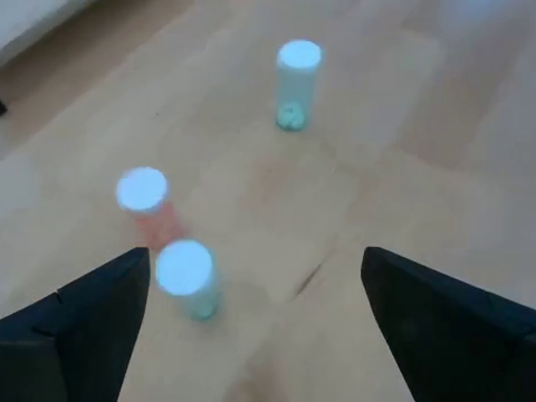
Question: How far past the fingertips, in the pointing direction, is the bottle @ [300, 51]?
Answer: 15.1 centimeters

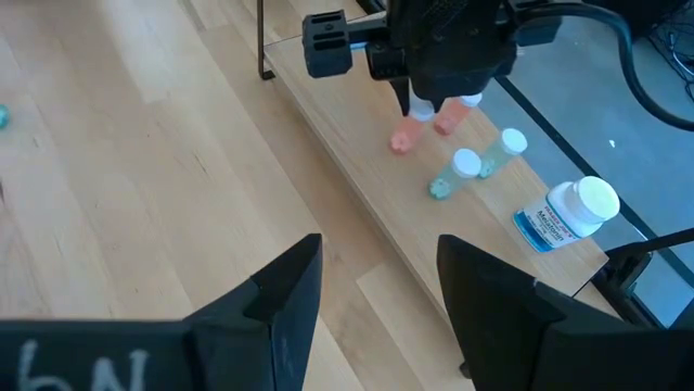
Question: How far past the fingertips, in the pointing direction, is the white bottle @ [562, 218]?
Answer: 18.9 centimeters

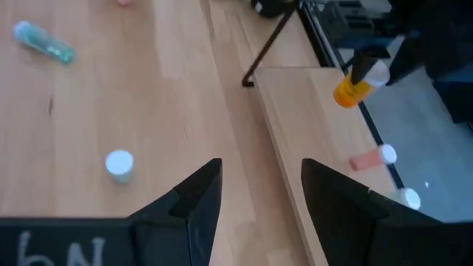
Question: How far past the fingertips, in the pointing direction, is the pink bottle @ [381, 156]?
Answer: 20.1 centimeters

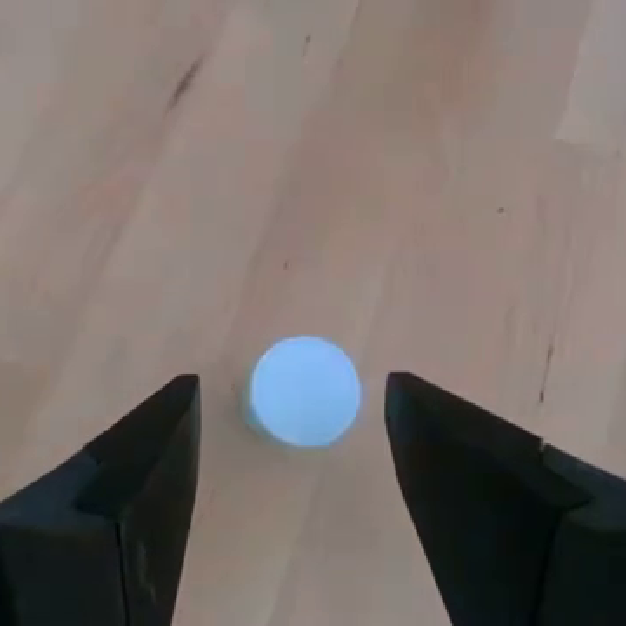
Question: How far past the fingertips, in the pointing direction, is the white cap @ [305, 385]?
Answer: 2.4 centimeters

